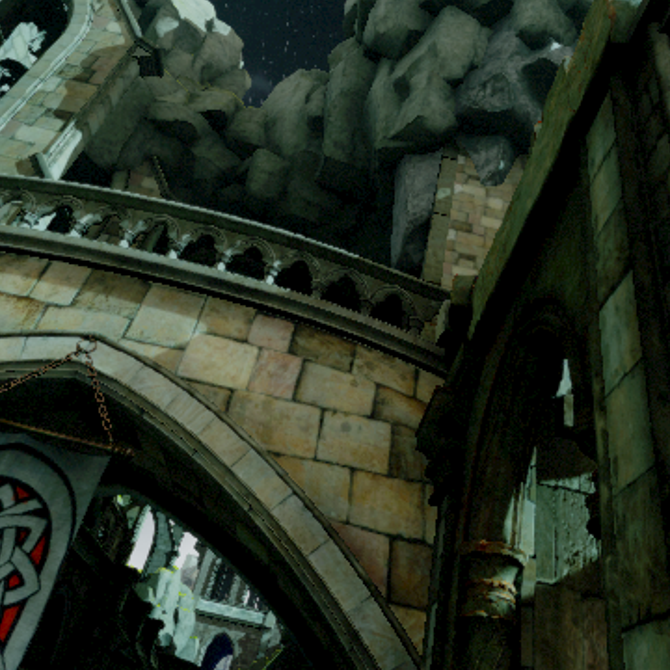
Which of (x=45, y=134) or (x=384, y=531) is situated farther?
(x=45, y=134)

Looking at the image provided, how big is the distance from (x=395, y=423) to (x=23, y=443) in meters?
3.90

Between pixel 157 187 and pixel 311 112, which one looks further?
pixel 311 112

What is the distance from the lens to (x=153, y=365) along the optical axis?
6814 mm

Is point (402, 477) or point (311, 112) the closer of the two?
point (402, 477)

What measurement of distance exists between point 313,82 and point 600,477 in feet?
86.7

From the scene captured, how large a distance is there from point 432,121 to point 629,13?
1427 centimetres

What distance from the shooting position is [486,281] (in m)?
5.31

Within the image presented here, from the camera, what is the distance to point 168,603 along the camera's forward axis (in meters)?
46.7

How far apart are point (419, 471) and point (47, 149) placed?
12.7 meters

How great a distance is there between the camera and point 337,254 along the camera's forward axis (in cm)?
850

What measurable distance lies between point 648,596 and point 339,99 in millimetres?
21038

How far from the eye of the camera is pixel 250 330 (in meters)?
7.44

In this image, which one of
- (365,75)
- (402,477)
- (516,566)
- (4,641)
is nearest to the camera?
(516,566)

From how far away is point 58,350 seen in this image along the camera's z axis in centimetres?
689

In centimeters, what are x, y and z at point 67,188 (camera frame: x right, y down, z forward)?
(-387, -212, 881)

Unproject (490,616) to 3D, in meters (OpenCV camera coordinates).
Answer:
(1.14, 2.07, 4.30)

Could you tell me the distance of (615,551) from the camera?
217 cm

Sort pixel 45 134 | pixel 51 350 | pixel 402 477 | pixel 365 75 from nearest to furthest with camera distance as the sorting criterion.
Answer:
pixel 402 477
pixel 51 350
pixel 45 134
pixel 365 75

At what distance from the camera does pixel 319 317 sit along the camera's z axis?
24.7 ft

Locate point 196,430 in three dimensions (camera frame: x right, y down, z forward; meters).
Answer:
(-1.49, 1.04, 6.45)

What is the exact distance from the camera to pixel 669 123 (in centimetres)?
261

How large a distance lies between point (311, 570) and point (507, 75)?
15507 mm
